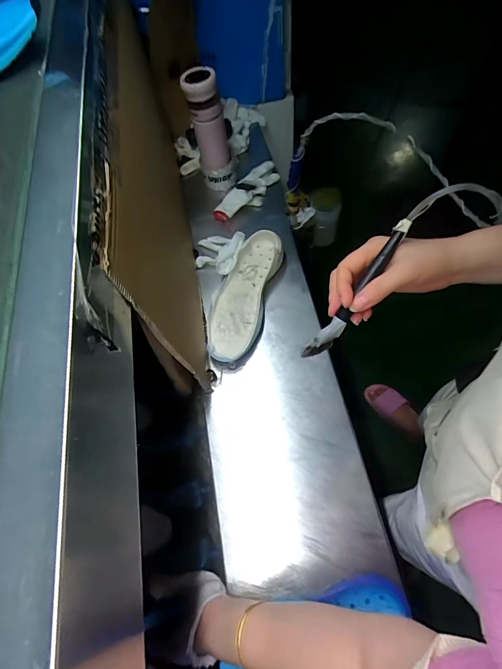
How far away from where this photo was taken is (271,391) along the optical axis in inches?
24.26

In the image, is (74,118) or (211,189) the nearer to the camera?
(74,118)

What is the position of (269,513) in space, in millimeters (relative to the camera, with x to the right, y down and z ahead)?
(29, 275, 542)

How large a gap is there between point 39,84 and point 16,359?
0.298 meters

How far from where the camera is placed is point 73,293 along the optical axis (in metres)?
0.219

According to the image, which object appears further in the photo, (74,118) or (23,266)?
(74,118)

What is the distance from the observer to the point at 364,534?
0.509 metres

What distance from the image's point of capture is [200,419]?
0.678 m

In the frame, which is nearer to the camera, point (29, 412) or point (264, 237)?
point (29, 412)

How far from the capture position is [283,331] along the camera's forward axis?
26.46 inches

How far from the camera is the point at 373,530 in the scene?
1.674ft

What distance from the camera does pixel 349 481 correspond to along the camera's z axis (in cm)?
53.7

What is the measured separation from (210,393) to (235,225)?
14.99 inches

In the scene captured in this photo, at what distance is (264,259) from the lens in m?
0.723

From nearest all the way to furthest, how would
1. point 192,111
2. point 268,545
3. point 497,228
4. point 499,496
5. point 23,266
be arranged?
point 499,496
point 23,266
point 497,228
point 268,545
point 192,111

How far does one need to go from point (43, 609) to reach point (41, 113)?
36.4cm

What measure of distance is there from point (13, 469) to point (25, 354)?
62 millimetres

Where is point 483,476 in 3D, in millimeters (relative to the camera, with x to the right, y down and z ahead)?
(151, 92, 229)

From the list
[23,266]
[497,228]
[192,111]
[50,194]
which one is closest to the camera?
[23,266]

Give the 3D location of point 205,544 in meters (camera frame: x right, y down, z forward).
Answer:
(-0.074, 0.337, 0.565)

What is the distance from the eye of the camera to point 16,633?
5.69 inches

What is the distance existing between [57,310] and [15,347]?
0.100ft

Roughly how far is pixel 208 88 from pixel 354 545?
0.798 meters
